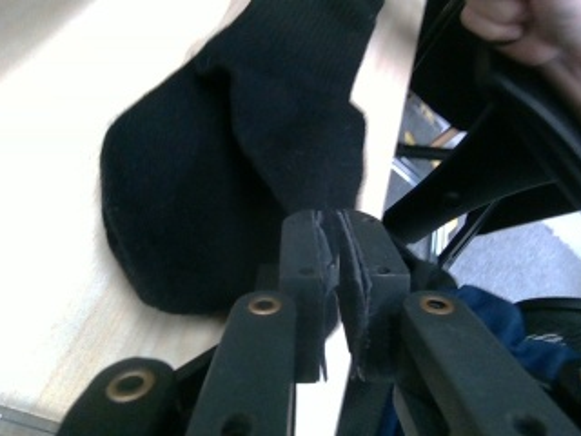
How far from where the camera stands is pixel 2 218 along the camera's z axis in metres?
0.118

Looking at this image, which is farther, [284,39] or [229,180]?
[284,39]

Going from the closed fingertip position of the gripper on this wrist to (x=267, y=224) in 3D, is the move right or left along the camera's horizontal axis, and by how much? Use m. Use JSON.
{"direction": "left", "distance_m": 0.020}

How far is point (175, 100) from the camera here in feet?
0.536

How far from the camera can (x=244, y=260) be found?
158 mm

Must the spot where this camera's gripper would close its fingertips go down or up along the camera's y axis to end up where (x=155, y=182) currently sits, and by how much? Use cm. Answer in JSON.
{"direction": "up", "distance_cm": 2.0}

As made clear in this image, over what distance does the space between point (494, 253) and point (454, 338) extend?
165.3 cm

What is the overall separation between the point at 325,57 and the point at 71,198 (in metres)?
0.165

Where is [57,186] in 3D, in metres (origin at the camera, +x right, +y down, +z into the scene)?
(-0.078, -0.011, 0.130)

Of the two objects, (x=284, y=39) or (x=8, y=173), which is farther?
(x=284, y=39)

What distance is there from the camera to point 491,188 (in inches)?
15.83

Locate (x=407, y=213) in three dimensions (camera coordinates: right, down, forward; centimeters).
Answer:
(14.5, -0.6, 48.7)

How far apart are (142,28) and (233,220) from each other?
9.4 cm

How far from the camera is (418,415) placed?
0.068 meters

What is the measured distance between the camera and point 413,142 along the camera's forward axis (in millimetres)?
1514

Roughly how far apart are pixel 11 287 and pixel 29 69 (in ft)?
0.251

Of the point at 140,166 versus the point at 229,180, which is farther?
the point at 229,180

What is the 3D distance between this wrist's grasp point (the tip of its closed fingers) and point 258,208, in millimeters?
64

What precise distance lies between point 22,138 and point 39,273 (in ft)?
0.149

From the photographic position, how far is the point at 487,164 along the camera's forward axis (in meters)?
0.387

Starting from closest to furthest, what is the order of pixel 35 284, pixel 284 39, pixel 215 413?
pixel 215 413 < pixel 35 284 < pixel 284 39

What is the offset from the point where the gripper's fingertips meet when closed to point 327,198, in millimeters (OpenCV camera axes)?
(8, -16, 82)

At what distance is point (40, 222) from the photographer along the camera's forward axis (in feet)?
0.405

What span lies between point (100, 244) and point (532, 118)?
0.327m

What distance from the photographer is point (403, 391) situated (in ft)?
0.241

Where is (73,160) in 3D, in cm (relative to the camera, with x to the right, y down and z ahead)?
(-7.5, -2.0, 13.5)

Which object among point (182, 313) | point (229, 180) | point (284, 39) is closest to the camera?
point (182, 313)
